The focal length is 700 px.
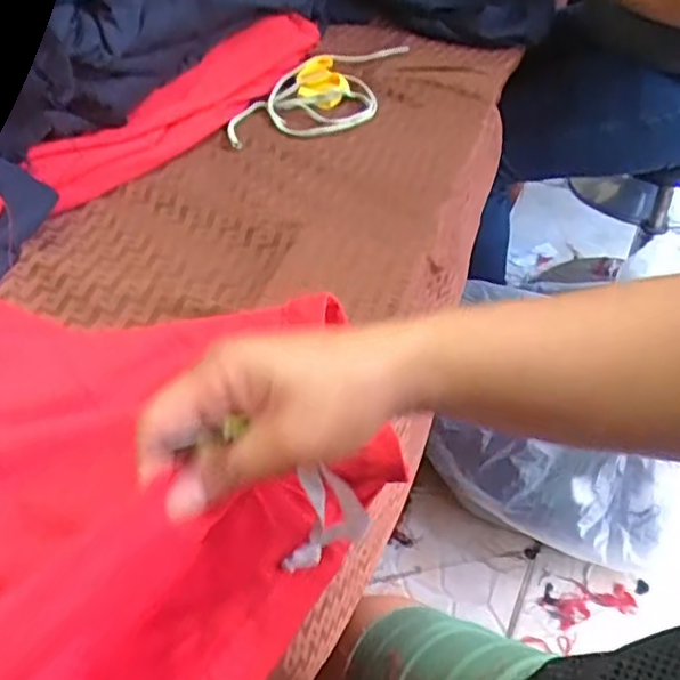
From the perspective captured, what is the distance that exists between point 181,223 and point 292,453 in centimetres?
35.1

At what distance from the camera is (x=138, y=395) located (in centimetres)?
39.8

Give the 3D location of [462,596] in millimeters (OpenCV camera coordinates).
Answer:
(183, 382, 1047)

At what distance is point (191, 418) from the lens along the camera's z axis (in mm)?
282

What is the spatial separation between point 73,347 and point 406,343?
22.6 cm

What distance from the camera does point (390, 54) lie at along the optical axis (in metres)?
0.82

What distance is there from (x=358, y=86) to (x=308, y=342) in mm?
549

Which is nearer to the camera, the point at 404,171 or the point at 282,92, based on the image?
the point at 404,171

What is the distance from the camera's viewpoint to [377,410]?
28.7 centimetres

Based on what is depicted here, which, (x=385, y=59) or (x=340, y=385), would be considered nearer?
(x=340, y=385)

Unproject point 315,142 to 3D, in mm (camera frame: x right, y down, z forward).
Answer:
(-23, -188, 666)

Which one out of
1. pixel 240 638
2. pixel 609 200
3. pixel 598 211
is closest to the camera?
pixel 240 638

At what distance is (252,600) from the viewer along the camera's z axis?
0.33 m

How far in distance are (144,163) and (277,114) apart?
158 mm

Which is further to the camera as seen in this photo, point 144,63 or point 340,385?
point 144,63

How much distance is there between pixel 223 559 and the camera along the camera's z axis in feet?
1.13

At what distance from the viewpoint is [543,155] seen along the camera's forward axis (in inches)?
46.86

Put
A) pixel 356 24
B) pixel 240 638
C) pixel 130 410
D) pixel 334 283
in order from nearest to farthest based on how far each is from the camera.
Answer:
pixel 240 638 < pixel 130 410 < pixel 334 283 < pixel 356 24

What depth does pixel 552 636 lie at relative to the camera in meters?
1.00

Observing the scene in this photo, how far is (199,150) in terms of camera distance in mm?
675

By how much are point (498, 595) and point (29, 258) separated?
82.7 centimetres

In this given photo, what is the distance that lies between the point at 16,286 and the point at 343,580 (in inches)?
12.08

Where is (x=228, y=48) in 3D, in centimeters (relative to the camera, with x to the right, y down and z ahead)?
(-11.6, -30.5, 73.5)
